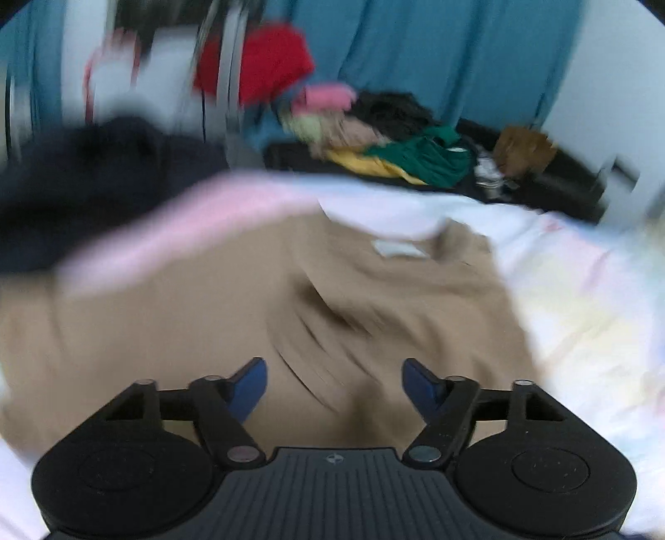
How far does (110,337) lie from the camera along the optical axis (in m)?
0.15

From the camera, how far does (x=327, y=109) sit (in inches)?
36.67

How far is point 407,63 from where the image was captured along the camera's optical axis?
105.3 cm

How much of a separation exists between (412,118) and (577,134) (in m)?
1.13

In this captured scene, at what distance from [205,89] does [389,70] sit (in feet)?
2.62

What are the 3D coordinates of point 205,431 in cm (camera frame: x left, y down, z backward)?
(3.3, 3.6, -6.7)

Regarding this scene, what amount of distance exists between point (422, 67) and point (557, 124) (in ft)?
3.12

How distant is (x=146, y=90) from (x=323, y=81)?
28.06 inches

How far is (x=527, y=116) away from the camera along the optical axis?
1.34 metres

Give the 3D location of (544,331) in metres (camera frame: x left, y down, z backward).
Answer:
(-0.194, 0.040, -0.241)

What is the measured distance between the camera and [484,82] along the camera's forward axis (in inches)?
45.67

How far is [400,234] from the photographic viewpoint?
293mm

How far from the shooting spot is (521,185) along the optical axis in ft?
3.12

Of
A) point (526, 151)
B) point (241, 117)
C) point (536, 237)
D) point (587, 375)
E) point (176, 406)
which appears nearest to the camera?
point (176, 406)

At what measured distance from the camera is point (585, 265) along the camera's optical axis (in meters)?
0.37

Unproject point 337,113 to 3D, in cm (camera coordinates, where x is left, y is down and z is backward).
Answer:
(-0.2, -58.4, -91.3)

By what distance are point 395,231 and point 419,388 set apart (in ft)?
0.67

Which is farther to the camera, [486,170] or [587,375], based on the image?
[486,170]

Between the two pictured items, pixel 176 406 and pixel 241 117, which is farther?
pixel 241 117

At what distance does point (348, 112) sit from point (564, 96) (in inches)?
55.86

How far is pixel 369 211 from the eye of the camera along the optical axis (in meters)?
0.31

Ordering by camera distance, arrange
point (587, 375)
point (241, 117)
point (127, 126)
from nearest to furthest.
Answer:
1. point (127, 126)
2. point (587, 375)
3. point (241, 117)

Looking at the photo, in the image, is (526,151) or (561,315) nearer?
(561,315)
